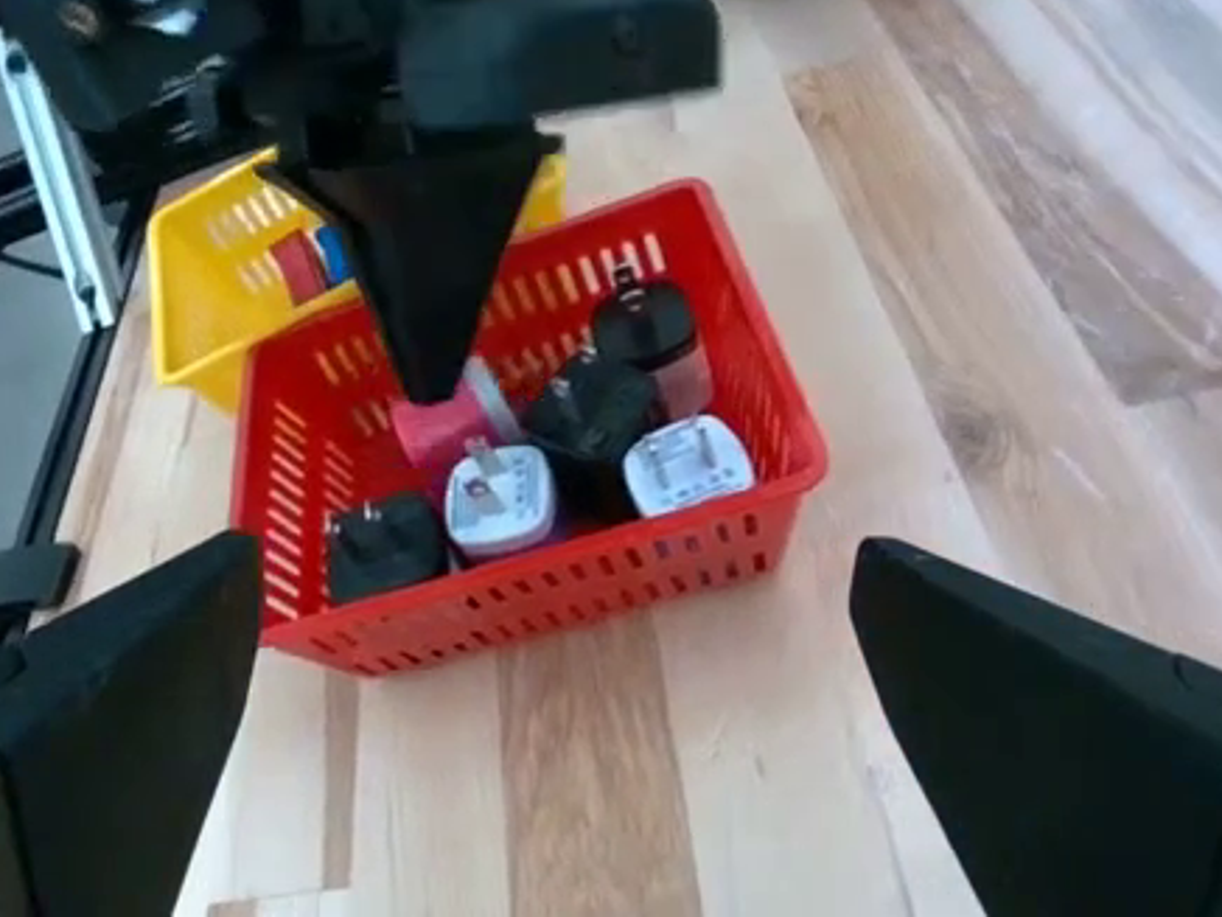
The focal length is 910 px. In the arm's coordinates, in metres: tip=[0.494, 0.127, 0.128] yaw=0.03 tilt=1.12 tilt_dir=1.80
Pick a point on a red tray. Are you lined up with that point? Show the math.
Red tray: at (323, 464)
Spot straight below the gripper: (754, 873)
Gap right in the image: about -0.113 m
Gap up in the image: about 0.130 m
Image right, in the arm's axes = (cos(yaw), sin(yaw)) = (cos(0.03), sin(0.03)) = (1.000, 0.030)
Image up, in the arm's axes = (-sin(yaw), cos(yaw)) = (-0.030, 1.000)
Move = gap right * image right + gap up * image up = -0.113 * (1.000, 0.030) + 0.130 * (-0.030, 1.000) = (-0.117, 0.127) m
New position = tip + move = (0.494, 0.127) + (-0.117, 0.127) = (0.377, 0.254) m
Length of the move = sqrt((-0.117)^2 + 0.127^2) = 0.173 m
Lined up (within 0.02 m)? 0.173 >= 0.02, so no
